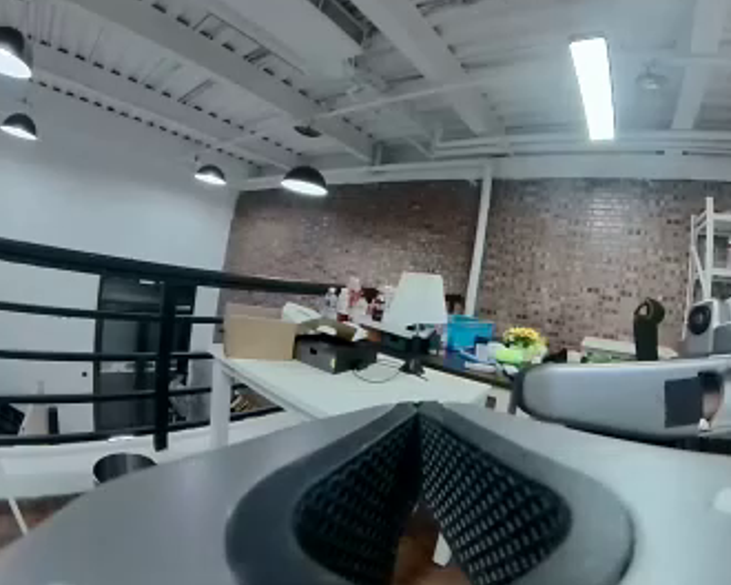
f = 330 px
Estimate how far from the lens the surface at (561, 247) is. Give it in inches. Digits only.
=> 121.7
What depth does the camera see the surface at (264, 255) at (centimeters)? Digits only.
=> 637.9
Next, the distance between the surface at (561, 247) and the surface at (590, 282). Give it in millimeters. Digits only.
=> 476
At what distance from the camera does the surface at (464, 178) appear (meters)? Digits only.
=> 3.805
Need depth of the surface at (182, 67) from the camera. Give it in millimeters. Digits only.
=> 3191
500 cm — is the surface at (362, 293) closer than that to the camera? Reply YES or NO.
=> YES
